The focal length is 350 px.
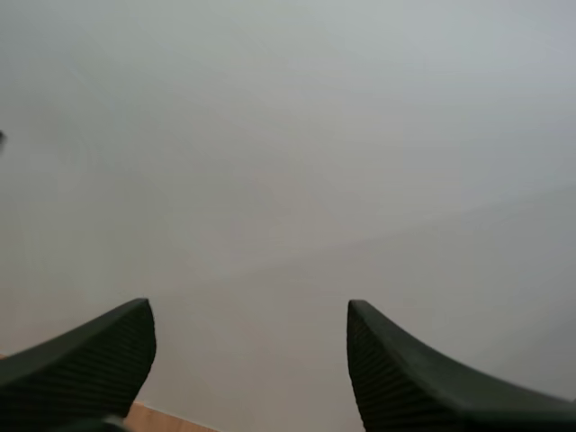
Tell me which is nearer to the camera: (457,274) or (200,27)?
(200,27)

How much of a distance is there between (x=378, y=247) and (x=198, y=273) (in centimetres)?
22.3

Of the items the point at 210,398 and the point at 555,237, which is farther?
the point at 210,398

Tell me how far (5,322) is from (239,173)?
0.45 metres

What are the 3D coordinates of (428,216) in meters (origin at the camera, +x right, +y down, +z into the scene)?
(0.151, -0.003, 0.379)

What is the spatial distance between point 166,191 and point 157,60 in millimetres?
139

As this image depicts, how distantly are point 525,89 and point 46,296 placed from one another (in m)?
0.64

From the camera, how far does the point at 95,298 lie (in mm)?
478

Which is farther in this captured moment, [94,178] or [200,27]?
[94,178]

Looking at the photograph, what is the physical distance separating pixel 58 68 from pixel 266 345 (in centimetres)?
40.7

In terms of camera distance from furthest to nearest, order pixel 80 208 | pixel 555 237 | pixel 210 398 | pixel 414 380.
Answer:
pixel 210 398 > pixel 80 208 > pixel 555 237 > pixel 414 380

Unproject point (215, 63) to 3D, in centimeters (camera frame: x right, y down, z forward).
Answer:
(-7.6, -16.0, 35.5)

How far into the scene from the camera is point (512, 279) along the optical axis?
15.35 inches

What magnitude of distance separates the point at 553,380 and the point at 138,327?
0.52m

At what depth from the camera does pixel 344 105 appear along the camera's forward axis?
355 mm

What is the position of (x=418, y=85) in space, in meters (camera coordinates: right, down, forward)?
(0.126, -0.132, 0.342)

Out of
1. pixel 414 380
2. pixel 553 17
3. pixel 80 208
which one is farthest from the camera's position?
pixel 80 208

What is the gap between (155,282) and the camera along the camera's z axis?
17.87 inches

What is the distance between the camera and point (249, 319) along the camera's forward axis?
0.46 m

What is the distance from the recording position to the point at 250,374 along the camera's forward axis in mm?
495

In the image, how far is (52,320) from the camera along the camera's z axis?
19.87 inches

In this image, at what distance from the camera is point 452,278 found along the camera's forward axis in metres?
0.40

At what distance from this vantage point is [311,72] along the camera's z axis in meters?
0.35
